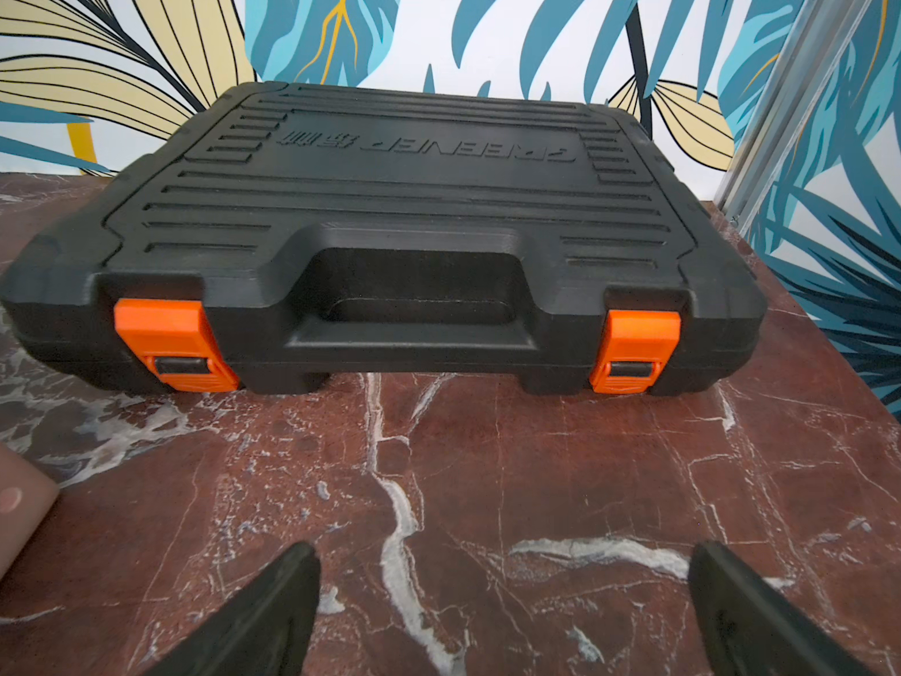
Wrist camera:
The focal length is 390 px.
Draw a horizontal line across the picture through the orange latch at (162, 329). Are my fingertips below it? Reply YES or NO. YES.
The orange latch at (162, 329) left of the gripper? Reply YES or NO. YES.
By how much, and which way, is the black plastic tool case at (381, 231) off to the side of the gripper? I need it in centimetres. Left by 6.6 centimeters.
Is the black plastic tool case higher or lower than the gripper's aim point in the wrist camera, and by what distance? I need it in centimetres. Up by 4.4 centimeters.
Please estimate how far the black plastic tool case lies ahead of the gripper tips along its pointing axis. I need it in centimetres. ~14.4 centimeters.
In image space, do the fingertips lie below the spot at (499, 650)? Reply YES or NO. NO.
